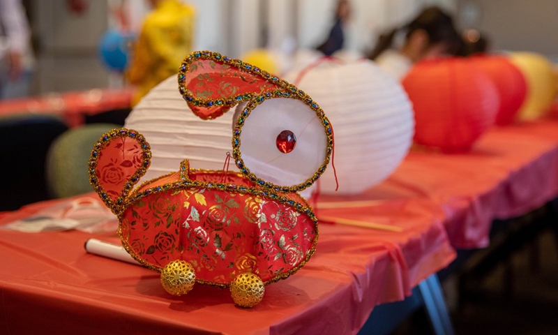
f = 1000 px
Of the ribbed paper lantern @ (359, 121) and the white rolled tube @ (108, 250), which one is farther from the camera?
the ribbed paper lantern
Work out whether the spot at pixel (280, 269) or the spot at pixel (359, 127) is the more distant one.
the spot at pixel (359, 127)
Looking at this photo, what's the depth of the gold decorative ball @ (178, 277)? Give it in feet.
3.9 feet
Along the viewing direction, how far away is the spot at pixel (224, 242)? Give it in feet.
4.0 feet
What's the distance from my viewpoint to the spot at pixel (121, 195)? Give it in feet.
4.1 feet
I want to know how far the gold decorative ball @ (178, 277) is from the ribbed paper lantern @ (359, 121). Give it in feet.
1.9 feet
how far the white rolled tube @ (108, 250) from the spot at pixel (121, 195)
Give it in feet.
0.5 feet
